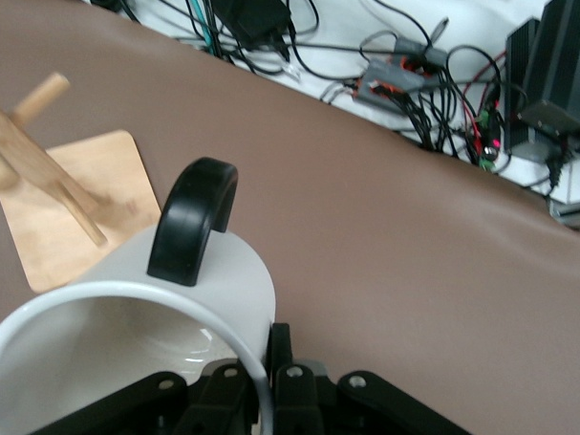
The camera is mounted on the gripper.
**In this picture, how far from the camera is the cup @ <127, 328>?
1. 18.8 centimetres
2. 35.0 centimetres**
1

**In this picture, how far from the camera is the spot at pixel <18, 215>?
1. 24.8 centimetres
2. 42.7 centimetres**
2

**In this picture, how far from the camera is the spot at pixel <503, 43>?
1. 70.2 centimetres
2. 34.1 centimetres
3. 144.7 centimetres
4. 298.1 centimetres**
1

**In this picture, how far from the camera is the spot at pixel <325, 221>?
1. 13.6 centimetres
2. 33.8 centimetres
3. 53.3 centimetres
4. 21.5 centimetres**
3

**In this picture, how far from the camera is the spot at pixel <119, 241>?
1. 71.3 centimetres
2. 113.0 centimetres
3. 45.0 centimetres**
3

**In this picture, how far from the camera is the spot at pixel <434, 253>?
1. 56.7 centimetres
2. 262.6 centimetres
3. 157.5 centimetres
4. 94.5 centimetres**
1

